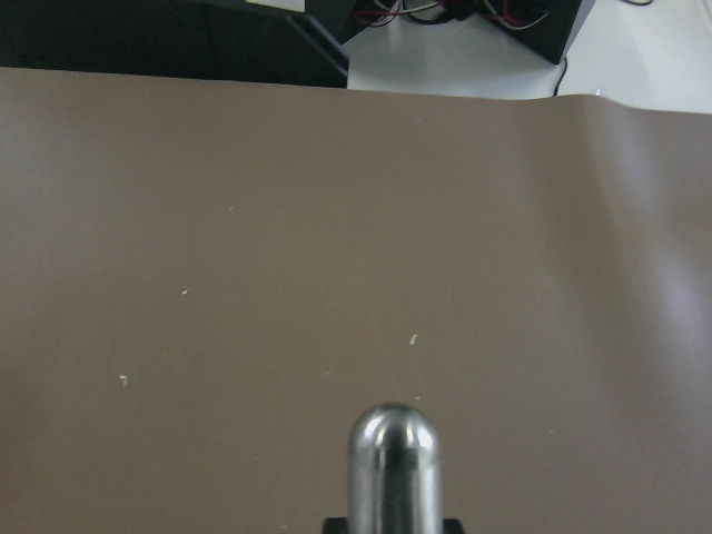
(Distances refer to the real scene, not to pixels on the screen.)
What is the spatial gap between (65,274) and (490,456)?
11.40 inches

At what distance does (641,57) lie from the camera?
62.5cm

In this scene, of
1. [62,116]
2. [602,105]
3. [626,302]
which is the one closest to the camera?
[626,302]

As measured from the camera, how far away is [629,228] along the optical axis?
1.266 ft

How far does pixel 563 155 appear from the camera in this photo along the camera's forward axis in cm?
40.8

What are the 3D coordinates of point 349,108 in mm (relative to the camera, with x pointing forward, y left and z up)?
(411, 5, 128)

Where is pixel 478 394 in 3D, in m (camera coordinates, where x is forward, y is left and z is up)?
(0.324, -0.076, -0.078)

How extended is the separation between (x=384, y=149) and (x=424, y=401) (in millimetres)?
191

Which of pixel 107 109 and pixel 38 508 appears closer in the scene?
pixel 38 508

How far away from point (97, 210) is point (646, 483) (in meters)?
0.393

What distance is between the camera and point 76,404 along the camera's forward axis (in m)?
0.301

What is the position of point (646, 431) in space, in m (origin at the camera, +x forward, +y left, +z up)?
(0.323, -0.182, -0.101)

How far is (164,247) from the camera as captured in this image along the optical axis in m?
0.347

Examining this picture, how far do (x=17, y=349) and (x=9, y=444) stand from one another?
0.055 m

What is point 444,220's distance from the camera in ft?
1.229

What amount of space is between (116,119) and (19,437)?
0.229 meters

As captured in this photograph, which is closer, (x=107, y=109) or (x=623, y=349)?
(x=623, y=349)

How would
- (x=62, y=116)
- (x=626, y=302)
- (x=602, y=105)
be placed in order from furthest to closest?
(x=602, y=105) → (x=62, y=116) → (x=626, y=302)

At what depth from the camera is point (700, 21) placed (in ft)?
2.179

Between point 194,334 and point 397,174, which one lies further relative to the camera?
point 397,174

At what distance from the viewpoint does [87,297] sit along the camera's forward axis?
1.076 ft

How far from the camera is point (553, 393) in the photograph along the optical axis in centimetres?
32.8

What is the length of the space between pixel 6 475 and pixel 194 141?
0.243 metres
